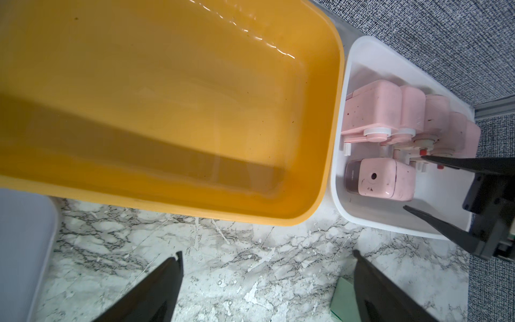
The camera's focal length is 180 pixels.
(1) Is the yellow tray near (169, 106) within a radius of 10 cm around the gripper fingertips? Return a boolean.
Solution: false
